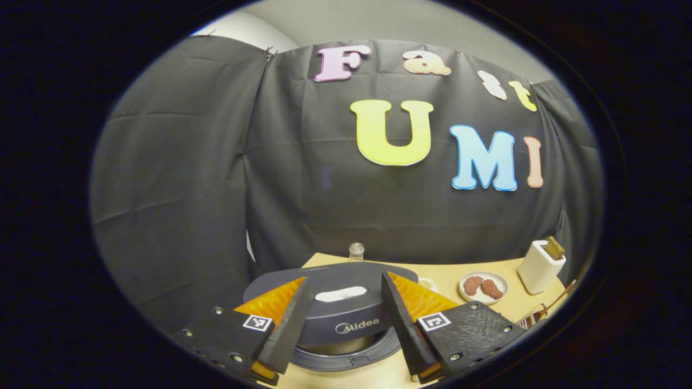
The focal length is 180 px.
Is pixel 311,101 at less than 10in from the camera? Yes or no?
no
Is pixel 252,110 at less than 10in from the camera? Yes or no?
no
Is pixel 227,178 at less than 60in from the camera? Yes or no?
yes
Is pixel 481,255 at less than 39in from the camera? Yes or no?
yes
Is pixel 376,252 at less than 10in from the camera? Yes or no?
no
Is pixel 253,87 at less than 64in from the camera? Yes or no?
yes
